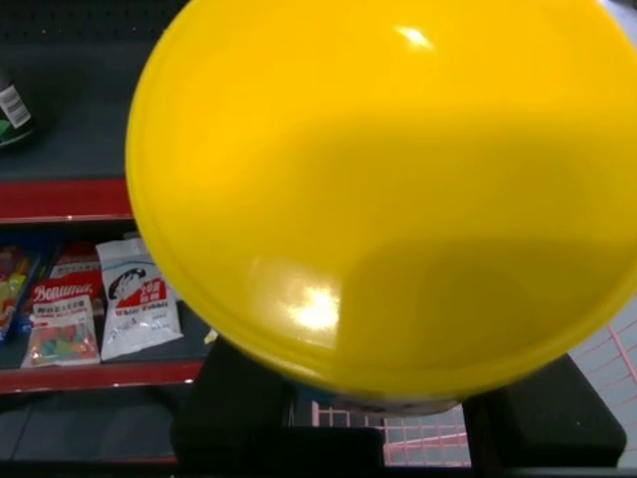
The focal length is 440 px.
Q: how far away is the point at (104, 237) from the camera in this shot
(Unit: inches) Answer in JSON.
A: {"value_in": 35.2}
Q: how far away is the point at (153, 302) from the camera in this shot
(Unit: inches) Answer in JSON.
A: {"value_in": 30.1}
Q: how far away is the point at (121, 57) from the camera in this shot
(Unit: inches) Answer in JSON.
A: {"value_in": 22.8}
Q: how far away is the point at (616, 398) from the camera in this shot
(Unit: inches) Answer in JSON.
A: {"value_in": 43.5}
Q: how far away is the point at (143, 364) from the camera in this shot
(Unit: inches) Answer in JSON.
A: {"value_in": 29.2}
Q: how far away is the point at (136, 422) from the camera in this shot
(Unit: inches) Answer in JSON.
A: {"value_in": 41.6}
